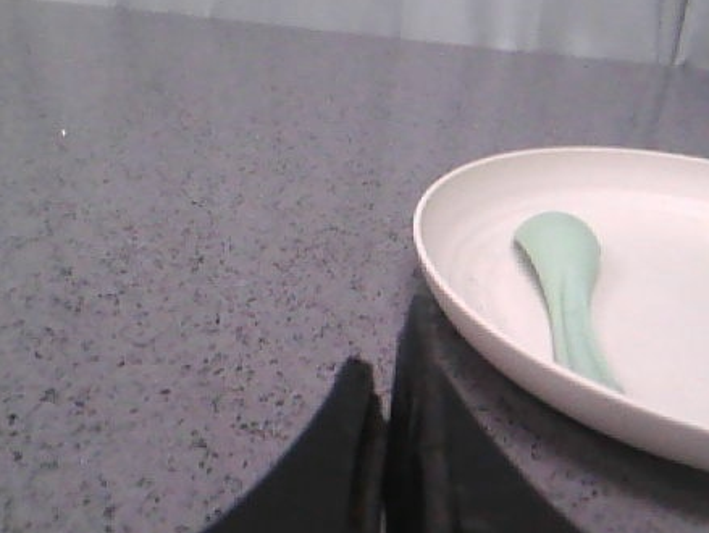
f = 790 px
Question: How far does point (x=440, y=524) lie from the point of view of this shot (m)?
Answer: 0.079 meters.

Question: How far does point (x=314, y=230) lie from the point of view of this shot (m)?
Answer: 0.364 meters.

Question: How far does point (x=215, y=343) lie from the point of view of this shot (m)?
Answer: 0.279 meters.

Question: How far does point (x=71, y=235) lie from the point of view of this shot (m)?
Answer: 0.343 meters.

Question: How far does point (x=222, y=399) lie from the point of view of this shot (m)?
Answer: 0.251 meters.

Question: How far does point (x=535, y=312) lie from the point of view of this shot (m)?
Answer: 0.304 meters.

